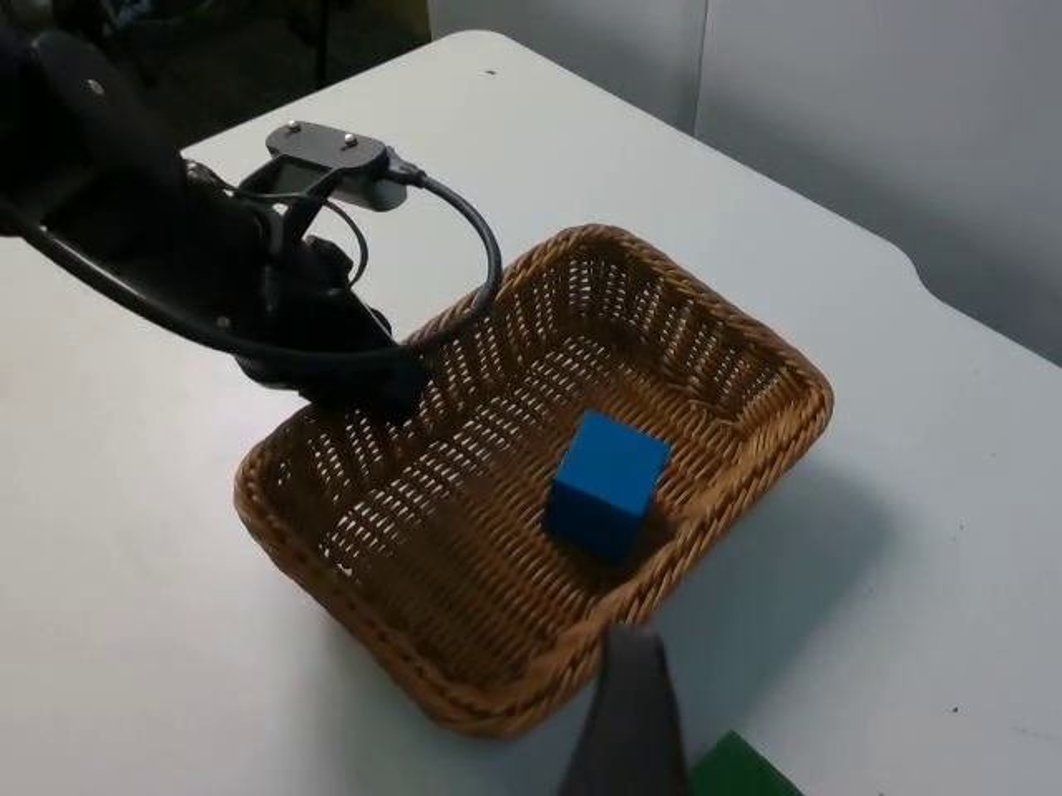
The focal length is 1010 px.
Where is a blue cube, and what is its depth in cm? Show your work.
Location: (608, 480)
Endpoints: (577, 546), (630, 428)
Span in pixels = √((630 - 577)² + (546 - 428)²) = 129 px
Real span ≈ 7.3 cm
Distance = focal length × real span / span in pixels = 1010 × 7.3 / 129 = 57.2 cm
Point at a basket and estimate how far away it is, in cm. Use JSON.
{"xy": [729, 349], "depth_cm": 61.3}
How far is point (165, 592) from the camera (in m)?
0.559
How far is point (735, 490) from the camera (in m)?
0.517
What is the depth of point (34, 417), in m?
0.649
